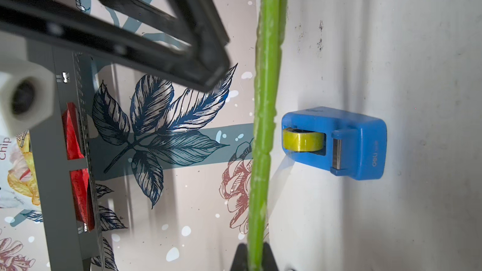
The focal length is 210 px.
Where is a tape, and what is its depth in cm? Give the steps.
Location: (299, 140)
Opposite edges: (282, 138), (323, 144)
Size in the image = sqrt((323 - 282)^2 + (144 - 138)^2) = 41 px
Real size ≈ 4.4 cm
Distance = focal length * real size / size in the image = 210 * 4.4 / 41 = 22.5 cm
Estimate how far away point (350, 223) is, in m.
0.234
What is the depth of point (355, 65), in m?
0.208
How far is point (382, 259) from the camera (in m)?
0.195
